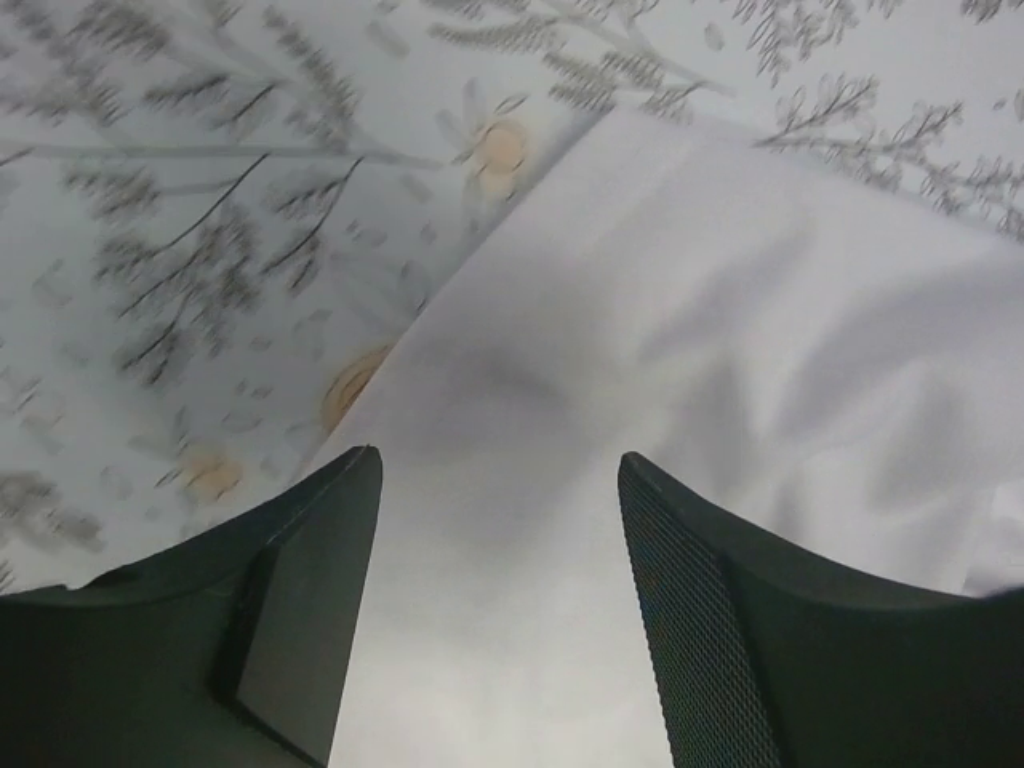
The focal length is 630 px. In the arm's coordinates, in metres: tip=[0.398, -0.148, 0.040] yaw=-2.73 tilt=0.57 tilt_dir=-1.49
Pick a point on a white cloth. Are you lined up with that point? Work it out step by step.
White cloth: at (756, 320)
Going straight down, the gripper lands at: (478, 430)
Offset right in the picture ≈ 0.076 m
Offset up in the picture ≈ 0.027 m
Picture right, in the arm's axes = (cos(yaw), sin(yaw)) = (cos(-2.73), sin(-2.73)) = (-0.916, -0.400)
Picture up, in the arm's axes = (-sin(yaw), cos(yaw)) = (0.400, -0.916)
Move = offset right × picture right + offset up × picture up = 0.076 × (-0.916, -0.400) + 0.027 × (0.400, -0.916) = (-0.059, -0.055) m
Target = tip + move = (0.398, -0.148) + (-0.059, -0.055) = (0.339, -0.203) m
Distance to move = √((-0.059)² + (-0.055)²) = 0.081 m
Lined up (within 0.02 m)? 0.081 ≥ 0.02, so no
